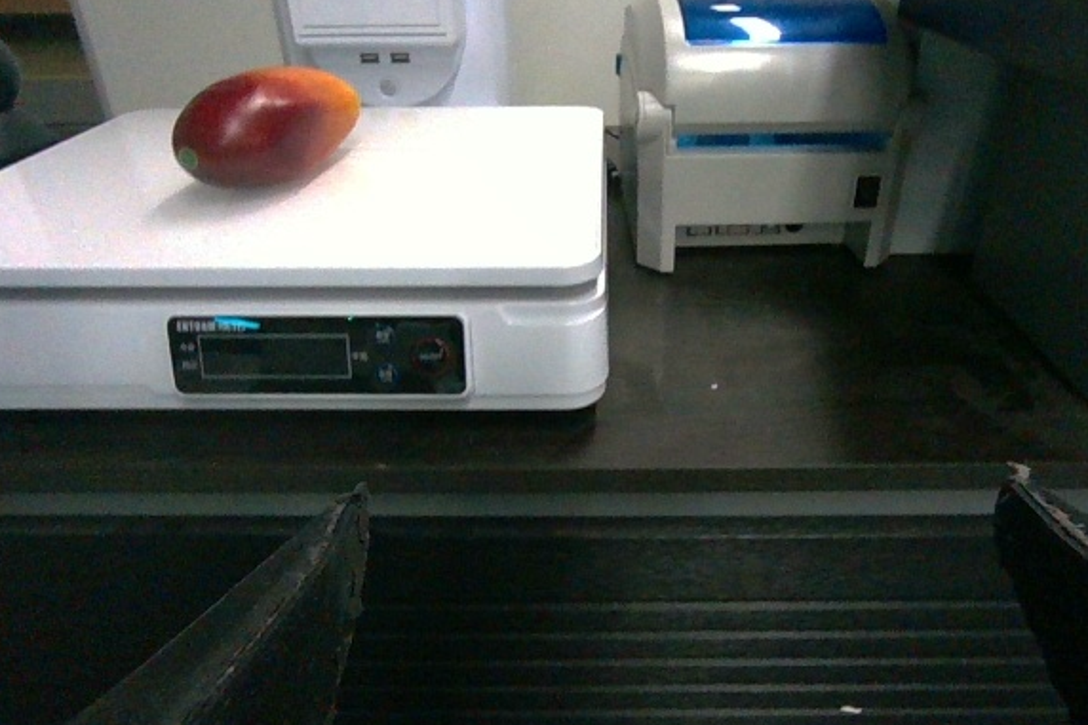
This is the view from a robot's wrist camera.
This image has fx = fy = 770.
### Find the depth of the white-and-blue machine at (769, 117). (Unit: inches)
18.6 inches

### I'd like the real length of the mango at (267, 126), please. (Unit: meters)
0.099 meters

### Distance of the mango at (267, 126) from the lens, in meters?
0.387 meters

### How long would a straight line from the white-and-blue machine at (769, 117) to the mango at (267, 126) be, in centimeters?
28.7 centimeters

